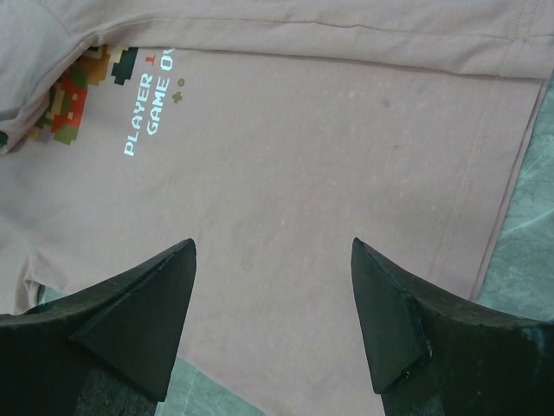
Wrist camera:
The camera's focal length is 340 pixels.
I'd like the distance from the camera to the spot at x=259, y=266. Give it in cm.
roughly 27.3 centimeters
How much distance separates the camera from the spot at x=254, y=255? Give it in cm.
roughly 27.5 centimeters
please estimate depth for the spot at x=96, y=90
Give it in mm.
roughly 346 millimeters
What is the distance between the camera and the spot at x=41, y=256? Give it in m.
roughly 0.368 meters
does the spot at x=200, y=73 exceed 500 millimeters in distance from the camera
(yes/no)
no
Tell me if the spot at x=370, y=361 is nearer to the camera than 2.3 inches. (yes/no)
no
